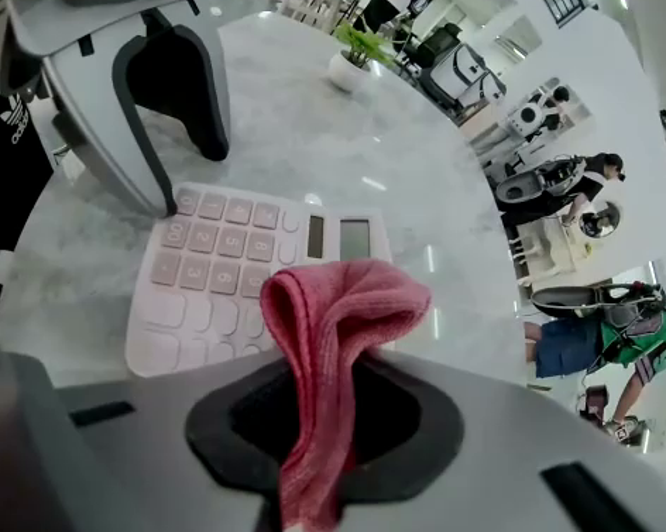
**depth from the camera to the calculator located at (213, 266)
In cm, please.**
approximately 10.9 centimeters

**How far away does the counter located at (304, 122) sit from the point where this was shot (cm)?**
approximately 19.4 centimeters

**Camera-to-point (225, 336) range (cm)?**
approximately 10.3 centimeters

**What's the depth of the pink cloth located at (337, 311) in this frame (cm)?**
approximately 8.9 centimeters

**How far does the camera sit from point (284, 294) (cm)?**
approximately 9.5 centimeters

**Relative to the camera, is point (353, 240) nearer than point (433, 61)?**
yes

